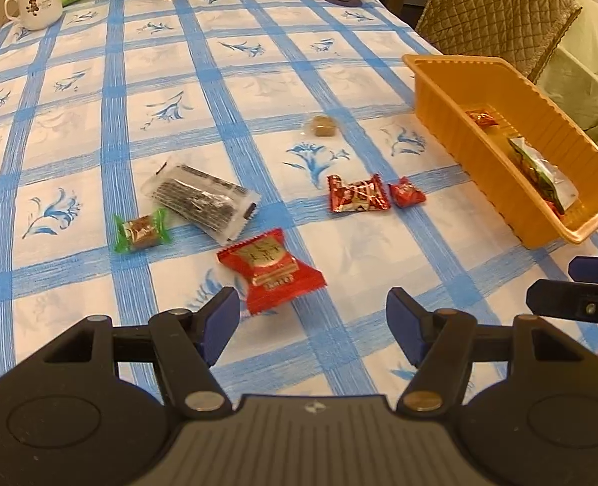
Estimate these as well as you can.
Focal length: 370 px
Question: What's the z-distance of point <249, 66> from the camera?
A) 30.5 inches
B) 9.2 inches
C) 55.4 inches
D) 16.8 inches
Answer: D

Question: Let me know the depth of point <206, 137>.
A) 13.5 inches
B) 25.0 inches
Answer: A

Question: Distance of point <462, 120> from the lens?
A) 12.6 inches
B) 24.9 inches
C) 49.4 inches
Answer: A

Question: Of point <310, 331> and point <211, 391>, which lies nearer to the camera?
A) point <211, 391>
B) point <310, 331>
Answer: A

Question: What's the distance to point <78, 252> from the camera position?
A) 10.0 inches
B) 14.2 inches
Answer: A

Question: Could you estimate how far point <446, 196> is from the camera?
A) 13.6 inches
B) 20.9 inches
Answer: A

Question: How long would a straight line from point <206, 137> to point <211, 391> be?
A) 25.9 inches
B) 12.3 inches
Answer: B

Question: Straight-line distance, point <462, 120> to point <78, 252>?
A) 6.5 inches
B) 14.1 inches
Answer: B

